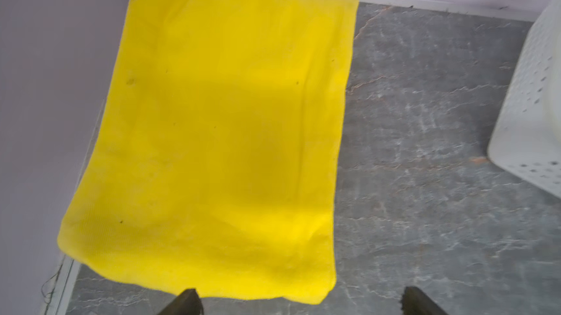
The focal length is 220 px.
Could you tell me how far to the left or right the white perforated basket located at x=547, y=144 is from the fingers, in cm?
It comes to 19.4 centimeters to the right.

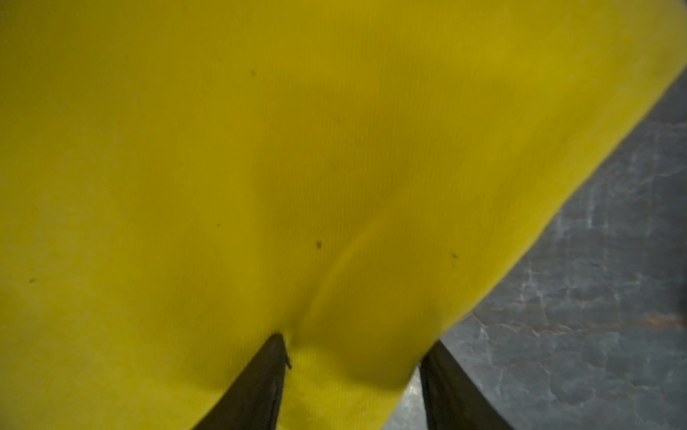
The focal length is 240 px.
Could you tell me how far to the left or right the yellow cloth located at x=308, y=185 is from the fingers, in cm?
It comes to 1.4 centimeters to the left.

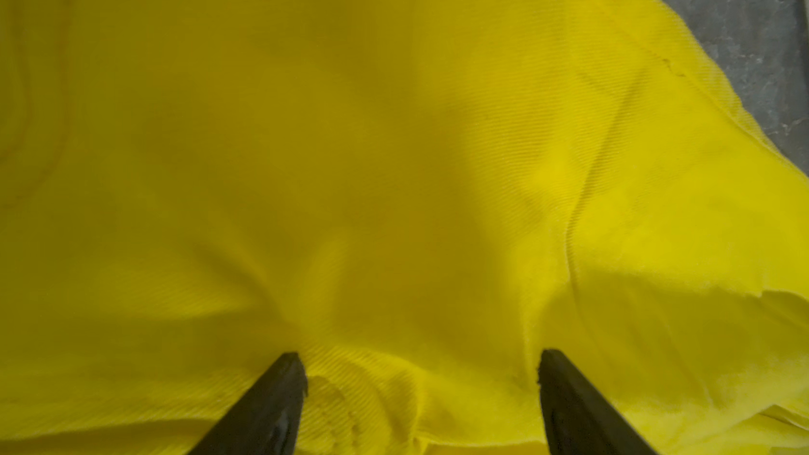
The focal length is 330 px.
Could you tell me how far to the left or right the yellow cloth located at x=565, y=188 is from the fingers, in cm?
It comes to 5.8 centimeters to the right.

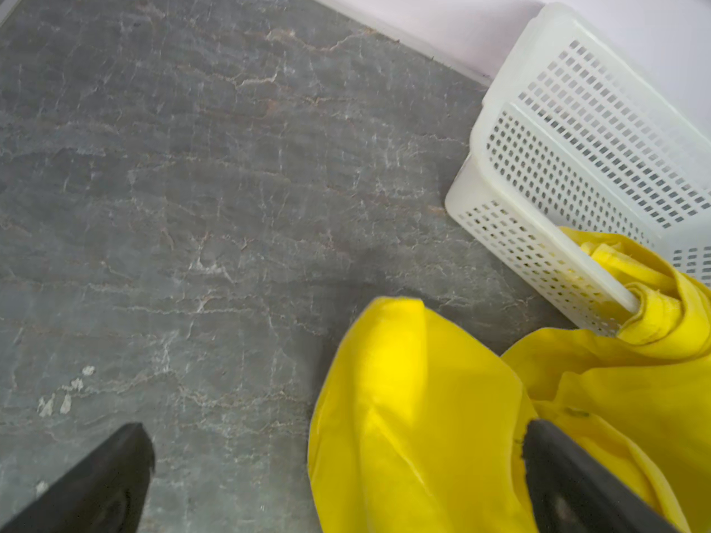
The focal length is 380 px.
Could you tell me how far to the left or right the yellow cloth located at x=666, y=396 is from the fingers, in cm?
It comes to 24.7 centimeters to the right.

